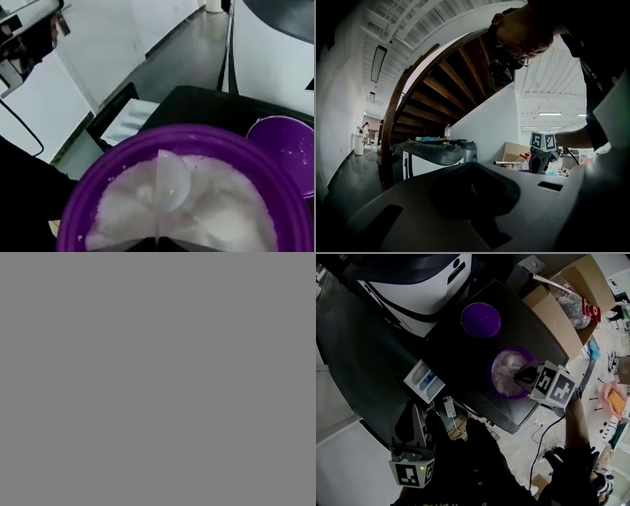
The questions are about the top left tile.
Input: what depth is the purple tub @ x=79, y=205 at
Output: 11.5 cm
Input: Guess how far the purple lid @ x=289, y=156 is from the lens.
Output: 23.9 cm
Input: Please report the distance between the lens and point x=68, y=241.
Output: 9.8 cm
